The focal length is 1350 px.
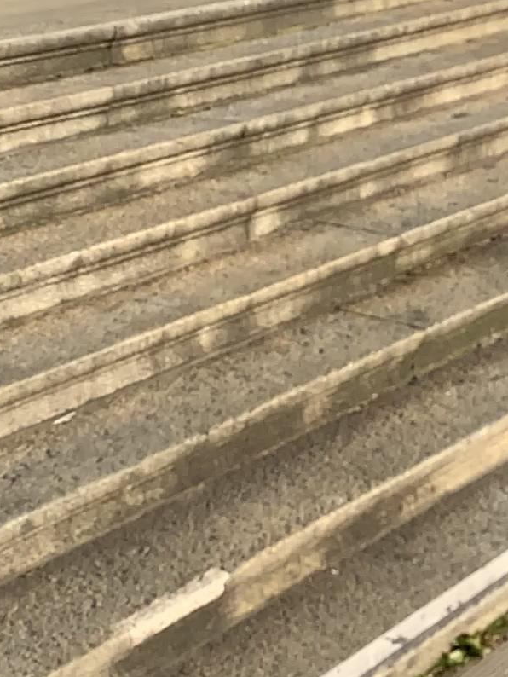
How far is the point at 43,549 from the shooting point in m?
2.74

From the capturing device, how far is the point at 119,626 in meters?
2.54

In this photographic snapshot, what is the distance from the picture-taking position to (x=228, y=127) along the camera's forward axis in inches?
170

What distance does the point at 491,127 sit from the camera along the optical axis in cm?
468

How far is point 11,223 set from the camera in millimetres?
3575

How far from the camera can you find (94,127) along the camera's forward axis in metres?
4.12

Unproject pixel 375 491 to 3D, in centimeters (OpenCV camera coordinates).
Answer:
(27, 34, 301)

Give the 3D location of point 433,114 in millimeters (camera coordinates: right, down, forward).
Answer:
(637, -793, 4716)

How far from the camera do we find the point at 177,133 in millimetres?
4195

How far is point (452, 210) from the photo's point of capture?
161 inches

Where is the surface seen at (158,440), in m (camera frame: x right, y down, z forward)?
(-0.21, 0.22, 3.04)

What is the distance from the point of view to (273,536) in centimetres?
284
